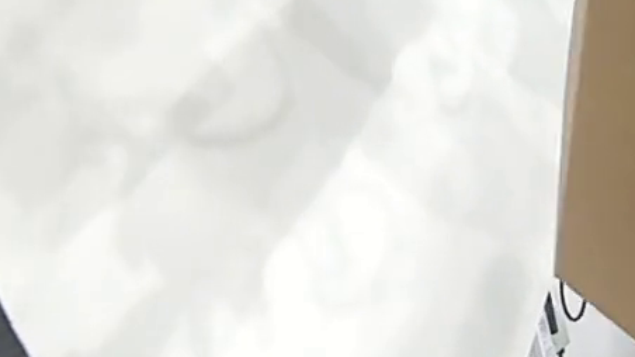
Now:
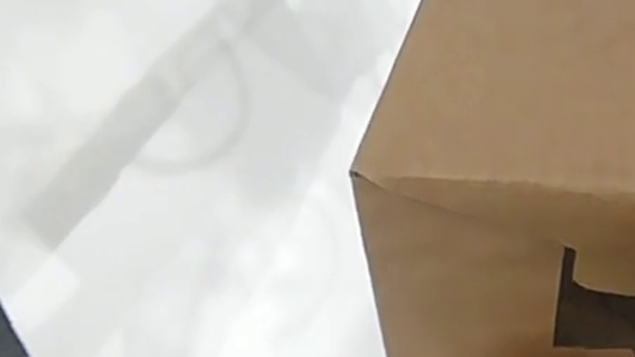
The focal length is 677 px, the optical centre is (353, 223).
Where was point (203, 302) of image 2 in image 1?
[248, 310]
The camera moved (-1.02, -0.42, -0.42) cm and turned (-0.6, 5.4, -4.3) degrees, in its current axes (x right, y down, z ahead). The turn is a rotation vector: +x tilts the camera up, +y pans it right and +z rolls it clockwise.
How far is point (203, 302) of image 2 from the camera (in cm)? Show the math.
Same point in image 1: (248, 310)
Lens distortion: small
Corrected for the turn = (248, 310) rotated by (0.6, -5.4, 4.3) degrees = (176, 294)
Parallax in x = 176 − 203 = -27 px
Pixels from centre = 176 − 353 = -177 px
Depth = (focal length × move right − pixels from centre × move ahead) / parallax = (677 × (-1.02) − (-177) × (-0.42)) / (-27) = (-690.54 − 74.34) / (-27) = -764.88 / (-27) = 28.3 cm
